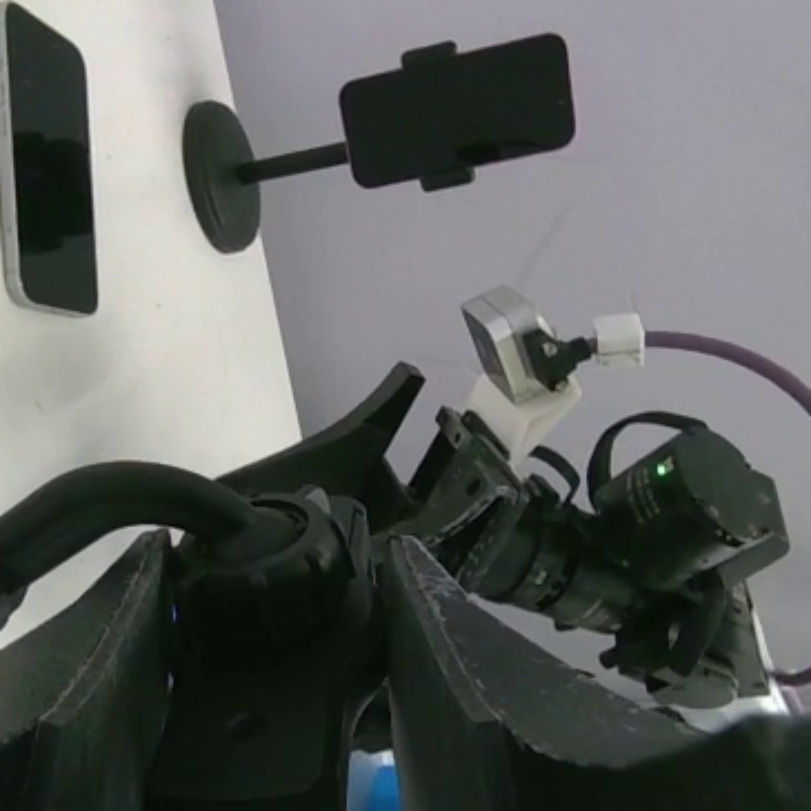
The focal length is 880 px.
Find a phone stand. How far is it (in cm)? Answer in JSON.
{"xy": [441, 116], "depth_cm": 55.8}
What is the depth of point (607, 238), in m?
0.724
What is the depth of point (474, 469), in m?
0.360
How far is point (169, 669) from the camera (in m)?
0.135
